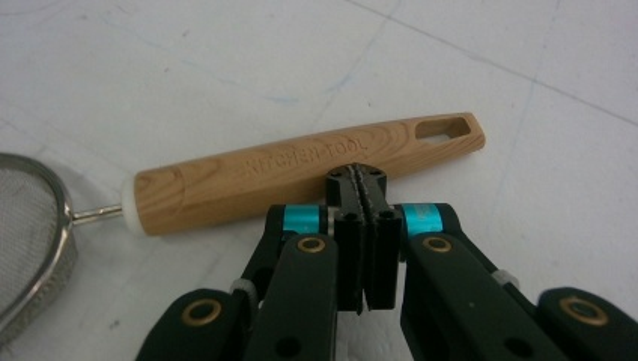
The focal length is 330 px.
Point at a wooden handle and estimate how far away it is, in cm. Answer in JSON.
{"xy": [215, 190], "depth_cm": 9.7}
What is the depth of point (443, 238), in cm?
7.0
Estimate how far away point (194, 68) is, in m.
0.13
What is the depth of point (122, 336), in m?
0.09
